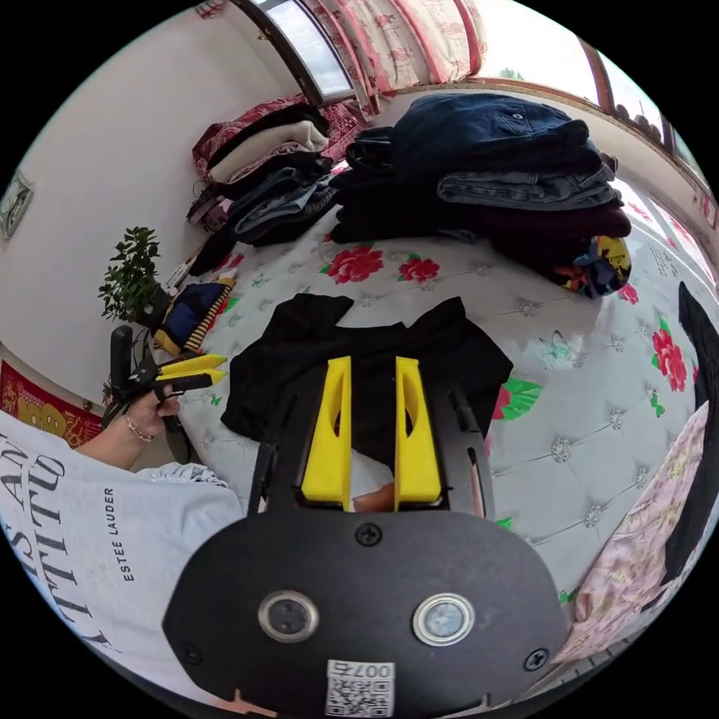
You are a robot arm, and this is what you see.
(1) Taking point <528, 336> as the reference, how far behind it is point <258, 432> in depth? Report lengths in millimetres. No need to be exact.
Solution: 77
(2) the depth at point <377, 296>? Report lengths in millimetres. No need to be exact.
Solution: 424
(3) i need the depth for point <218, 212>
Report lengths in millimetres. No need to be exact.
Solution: 867
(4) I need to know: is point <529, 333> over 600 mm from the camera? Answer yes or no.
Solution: No
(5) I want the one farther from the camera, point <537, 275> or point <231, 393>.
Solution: point <231, 393>
